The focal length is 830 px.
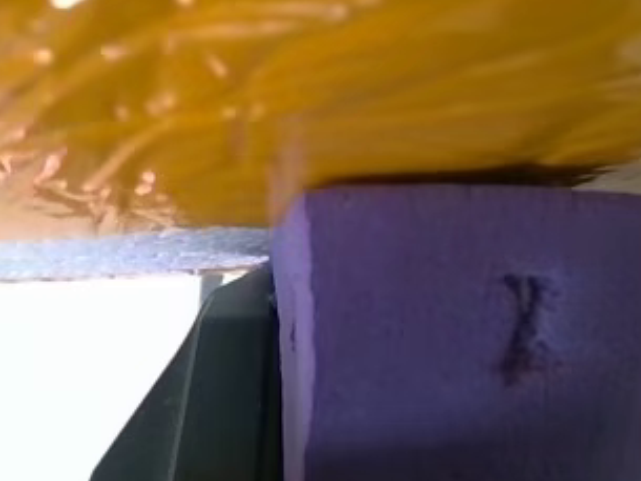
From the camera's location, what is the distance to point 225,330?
76 millimetres

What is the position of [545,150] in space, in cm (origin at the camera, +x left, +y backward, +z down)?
(-1.6, -6.0, -0.6)

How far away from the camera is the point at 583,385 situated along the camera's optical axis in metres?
0.061

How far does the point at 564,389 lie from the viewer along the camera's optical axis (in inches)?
2.38

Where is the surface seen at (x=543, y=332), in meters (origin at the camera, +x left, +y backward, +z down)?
(-0.016, -0.059, 0.007)

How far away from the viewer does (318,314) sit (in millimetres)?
57

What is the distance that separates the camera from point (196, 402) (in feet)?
0.228

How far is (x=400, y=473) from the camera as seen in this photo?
61mm

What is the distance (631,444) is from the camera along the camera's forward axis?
62 millimetres

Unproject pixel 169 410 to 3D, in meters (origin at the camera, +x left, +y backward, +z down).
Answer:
(0.013, -0.070, 0.014)

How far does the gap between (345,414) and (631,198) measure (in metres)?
0.025

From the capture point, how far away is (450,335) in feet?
0.193

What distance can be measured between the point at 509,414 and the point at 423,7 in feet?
0.102

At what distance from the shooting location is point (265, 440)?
68mm

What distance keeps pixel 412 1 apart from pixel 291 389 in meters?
0.030
